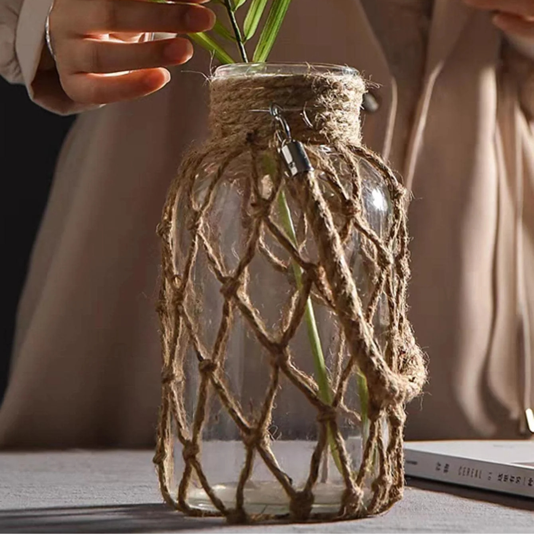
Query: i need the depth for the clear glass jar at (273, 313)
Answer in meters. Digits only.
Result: 0.833
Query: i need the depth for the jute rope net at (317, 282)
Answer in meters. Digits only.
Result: 0.808
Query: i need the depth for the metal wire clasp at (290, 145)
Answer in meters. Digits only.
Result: 0.810
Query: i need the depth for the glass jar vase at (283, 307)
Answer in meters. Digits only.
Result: 0.832
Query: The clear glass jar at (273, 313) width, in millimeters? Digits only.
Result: 99
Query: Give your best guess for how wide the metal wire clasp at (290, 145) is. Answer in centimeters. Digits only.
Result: 1.1
